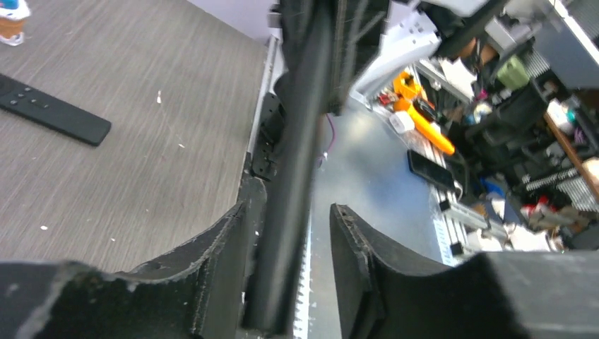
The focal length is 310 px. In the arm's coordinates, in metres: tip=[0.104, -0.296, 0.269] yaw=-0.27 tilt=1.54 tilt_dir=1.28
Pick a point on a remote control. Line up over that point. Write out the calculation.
Remote control: pixel (27, 102)
Going straight down, the gripper lands at: (166, 315)
Error right in the picture ≈ -0.209 m
Error up in the picture ≈ 0.196 m
Picture right, in the arm's axes = (cos(yaw), sin(yaw)) = (cos(-0.27), sin(-0.27)) = (0.964, -0.267)
Picture up, in the arm's axes = (-sin(yaw), cos(yaw)) = (0.267, 0.964)
Move = error right · picture right + error up · picture up = -0.209 · (0.964, -0.267) + 0.196 · (0.267, 0.964) = (-0.149, 0.245) m
Target = tip + move = (0.104, -0.296) + (-0.149, 0.245) = (-0.045, -0.051) m
Distance to move = √((-0.149)² + 0.245²) = 0.287 m
Lined up already (within 0.02 m)? 0.287 ≥ 0.02, so no
